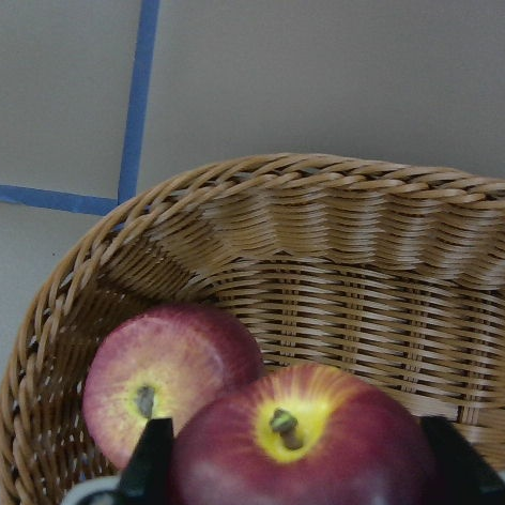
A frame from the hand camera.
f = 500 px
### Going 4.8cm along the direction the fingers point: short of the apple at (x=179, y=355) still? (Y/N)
N

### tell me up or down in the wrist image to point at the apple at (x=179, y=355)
up

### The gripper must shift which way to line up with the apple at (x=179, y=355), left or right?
left

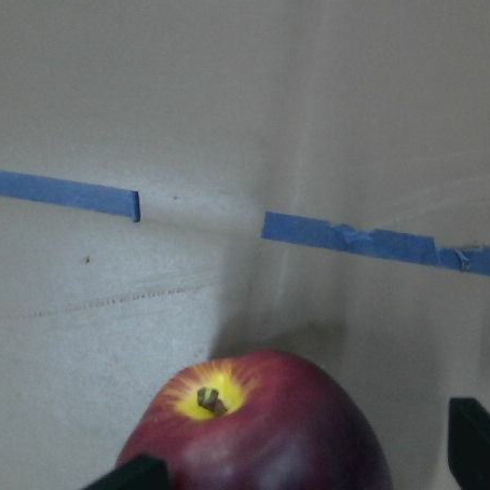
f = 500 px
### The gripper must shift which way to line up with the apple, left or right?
left

